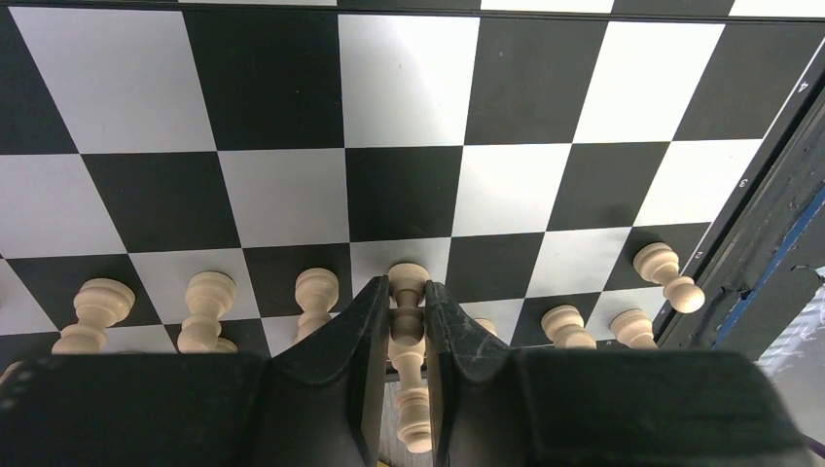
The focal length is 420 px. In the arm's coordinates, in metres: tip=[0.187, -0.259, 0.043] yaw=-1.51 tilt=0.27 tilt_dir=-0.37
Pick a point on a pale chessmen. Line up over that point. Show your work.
Pale chessmen: pixel (657, 260)
Spot straight below the gripper: (403, 286)
Error right in the picture ≈ 0.100 m
Error up in the picture ≈ -0.001 m
Picture right, in the arm's axes = (cos(yaw), sin(yaw)) = (cos(-1.51), sin(-1.51)) = (0.061, -0.998)
Picture up, in the arm's axes = (-sin(yaw), cos(yaw)) = (0.998, 0.061)
Move = error right · picture right + error up · picture up = 0.100 · (0.061, -0.998) + (-0.001) · (0.998, 0.061) = (0.005, -0.100) m
Target = tip + move = (0.187, -0.259) + (0.005, -0.100) = (0.192, -0.359) m
Length of the move = √(0.005² + (-0.100)²) = 0.100 m
Lined up to begin with (within 0.02 m)? 0.100 ≥ 0.02, so no
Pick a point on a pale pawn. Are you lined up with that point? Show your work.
Pale pawn: pixel (104, 299)
Spot straight below the gripper: (403, 286)
Error right in the picture ≈ -0.098 m
Error up in the picture ≈ 0.005 m (measured in the arm's xy plane; from this camera angle, the point appears below the landing spot)
Picture right, in the arm's axes = (cos(yaw), sin(yaw)) = (cos(-1.51), sin(-1.51)) = (0.061, -0.998)
Picture up, in the arm's axes = (-sin(yaw), cos(yaw)) = (0.998, 0.061)
Move = error right · picture right + error up · picture up = -0.098 · (0.061, -0.998) + 0.005 · (0.998, 0.061) = (-0.001, 0.098) m
Target = tip + move = (0.187, -0.259) + (-0.001, 0.098) = (0.186, -0.161) m
Length of the move = √((-0.001)² + 0.098²) = 0.098 m
Lined up (within 0.02 m)? 0.098 ≥ 0.02, so no
